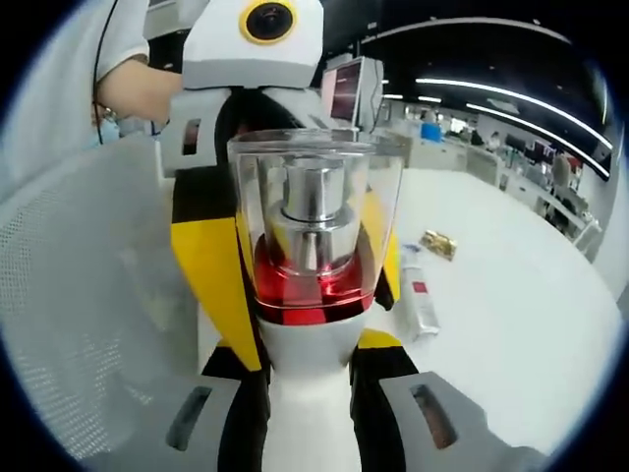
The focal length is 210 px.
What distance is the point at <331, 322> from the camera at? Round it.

6 cm.

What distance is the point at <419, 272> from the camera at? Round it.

20 cm.

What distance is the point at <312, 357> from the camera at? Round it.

7 cm.

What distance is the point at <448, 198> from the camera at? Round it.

49 cm.

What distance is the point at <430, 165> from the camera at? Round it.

229 cm.

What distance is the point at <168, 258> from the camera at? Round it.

25 cm.

